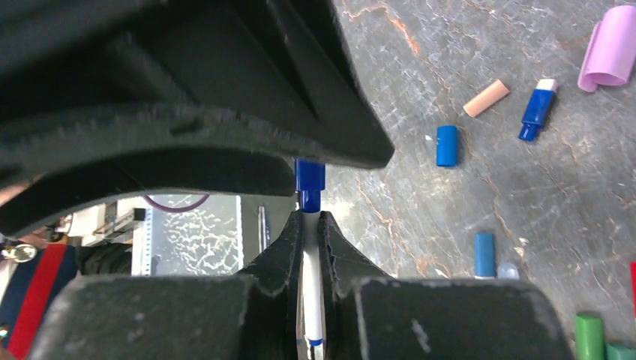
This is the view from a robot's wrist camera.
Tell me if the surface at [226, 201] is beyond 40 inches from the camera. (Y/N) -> N
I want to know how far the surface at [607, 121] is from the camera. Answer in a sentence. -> Its depth is about 7.6 inches.
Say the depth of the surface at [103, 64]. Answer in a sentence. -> The camera is 2.4 inches from the surface at [103, 64].
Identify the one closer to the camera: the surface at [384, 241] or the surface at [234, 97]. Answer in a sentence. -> The surface at [234, 97] is closest.
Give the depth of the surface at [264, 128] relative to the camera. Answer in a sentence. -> The surface at [264, 128] sits about 3.3 inches away.
